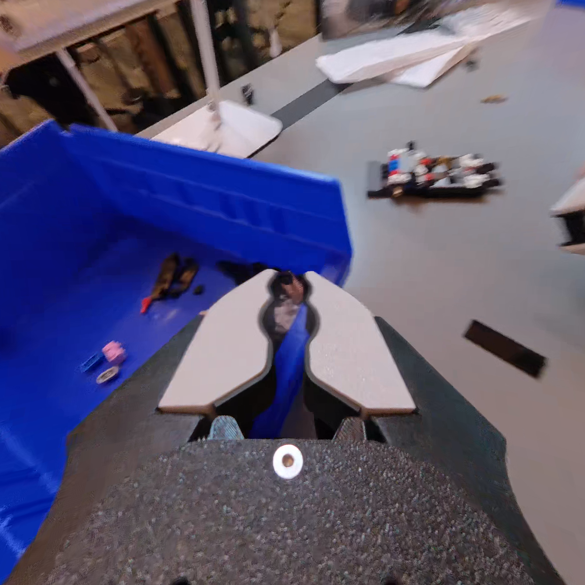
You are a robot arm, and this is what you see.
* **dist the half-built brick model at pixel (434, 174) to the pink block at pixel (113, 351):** 344 millimeters
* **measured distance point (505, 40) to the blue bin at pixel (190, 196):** 547 millimeters
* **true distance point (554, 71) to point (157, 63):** 1880 millimeters
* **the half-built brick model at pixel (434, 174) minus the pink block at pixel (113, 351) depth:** 51 millimeters
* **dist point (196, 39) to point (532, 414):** 2096 millimeters
